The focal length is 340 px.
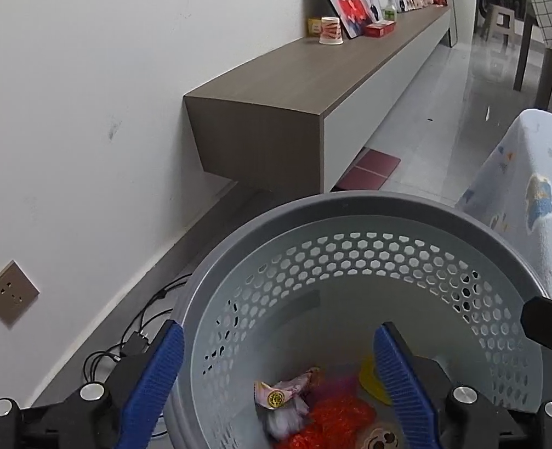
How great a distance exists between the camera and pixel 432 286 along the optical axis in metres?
0.29

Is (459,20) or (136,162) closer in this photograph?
(136,162)

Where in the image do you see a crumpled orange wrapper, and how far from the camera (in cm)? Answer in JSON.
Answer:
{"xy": [329, 432], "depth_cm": 29.9}

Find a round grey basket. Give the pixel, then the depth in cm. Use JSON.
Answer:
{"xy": [356, 224], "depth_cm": 27.9}

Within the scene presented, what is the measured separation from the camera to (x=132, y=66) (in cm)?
53.8

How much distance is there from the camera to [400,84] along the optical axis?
40.31 inches

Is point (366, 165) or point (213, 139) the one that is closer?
point (213, 139)

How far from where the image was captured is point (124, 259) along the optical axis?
0.66 meters

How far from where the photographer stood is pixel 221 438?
0.604ft

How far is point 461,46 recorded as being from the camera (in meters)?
2.46

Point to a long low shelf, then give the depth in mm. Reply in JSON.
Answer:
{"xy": [307, 92], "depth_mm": 619}

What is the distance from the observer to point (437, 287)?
0.927ft

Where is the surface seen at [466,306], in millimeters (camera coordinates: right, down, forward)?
(170, 71, 260)

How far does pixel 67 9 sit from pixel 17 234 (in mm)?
377

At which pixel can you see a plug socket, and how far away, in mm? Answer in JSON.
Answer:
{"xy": [11, 292], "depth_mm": 430}

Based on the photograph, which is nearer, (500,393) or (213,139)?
(500,393)

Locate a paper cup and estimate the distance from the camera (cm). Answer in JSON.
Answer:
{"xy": [331, 32], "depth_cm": 87.9}

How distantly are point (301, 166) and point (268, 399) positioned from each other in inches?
17.30

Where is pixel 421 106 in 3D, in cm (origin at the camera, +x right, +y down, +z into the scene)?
(68.8, -56.5, 142.6)

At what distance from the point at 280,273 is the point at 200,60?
1.927ft

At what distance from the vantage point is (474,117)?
4.487ft

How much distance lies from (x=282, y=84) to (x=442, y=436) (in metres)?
0.69
